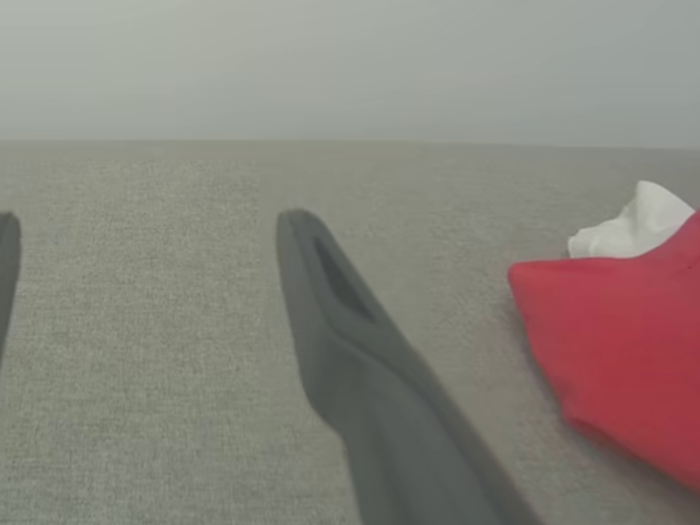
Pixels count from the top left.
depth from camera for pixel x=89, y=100 61.0cm.
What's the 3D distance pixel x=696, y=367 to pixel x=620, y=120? 55.6cm.
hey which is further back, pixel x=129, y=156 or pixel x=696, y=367 Pixel x=129, y=156.
